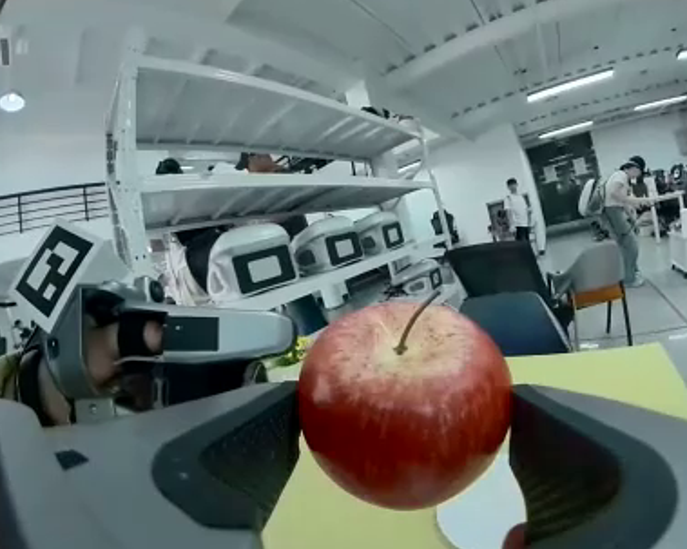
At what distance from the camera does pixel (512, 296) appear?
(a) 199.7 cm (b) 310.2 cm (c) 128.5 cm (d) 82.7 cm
(d) 82.7 cm

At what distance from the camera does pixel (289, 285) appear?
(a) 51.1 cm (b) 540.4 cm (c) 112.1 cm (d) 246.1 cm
(c) 112.1 cm

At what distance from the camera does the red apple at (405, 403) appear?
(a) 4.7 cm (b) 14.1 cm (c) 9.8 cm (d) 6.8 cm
(d) 6.8 cm

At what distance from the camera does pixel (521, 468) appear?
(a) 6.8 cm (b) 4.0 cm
(a) 6.8 cm

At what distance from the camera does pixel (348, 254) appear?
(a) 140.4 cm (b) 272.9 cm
(a) 140.4 cm

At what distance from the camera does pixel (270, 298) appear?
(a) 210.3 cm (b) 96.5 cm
(b) 96.5 cm

